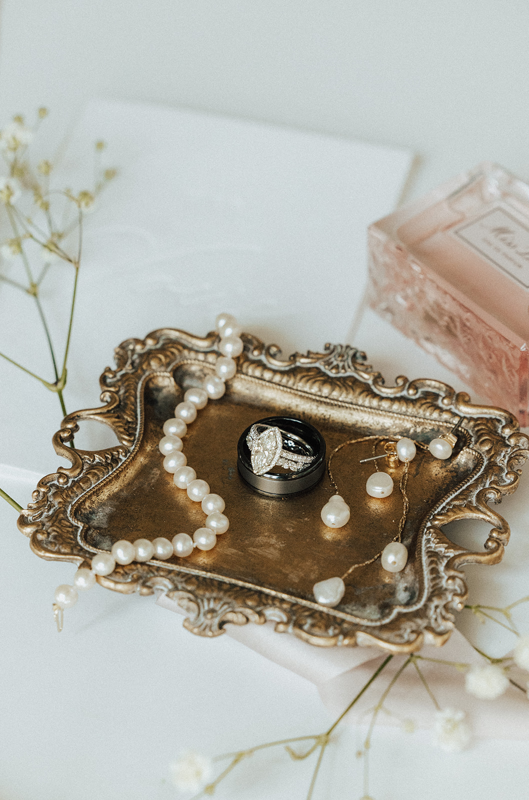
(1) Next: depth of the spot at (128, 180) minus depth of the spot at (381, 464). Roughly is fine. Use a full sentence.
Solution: The depth of the spot at (128, 180) minus the depth of the spot at (381, 464) comes out to 11 centimeters.
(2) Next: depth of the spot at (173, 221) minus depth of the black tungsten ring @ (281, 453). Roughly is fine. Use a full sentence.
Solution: The depth of the spot at (173, 221) minus the depth of the black tungsten ring @ (281, 453) comes out to 11 centimeters.
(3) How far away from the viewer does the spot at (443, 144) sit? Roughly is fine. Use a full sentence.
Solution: The estimated depth of the spot at (443, 144) from the camera is 43 centimeters.
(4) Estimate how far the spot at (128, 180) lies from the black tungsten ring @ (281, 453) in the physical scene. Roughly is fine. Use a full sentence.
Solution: The direct distance between the black tungsten ring @ (281, 453) and the spot at (128, 180) works out to 16 centimeters.
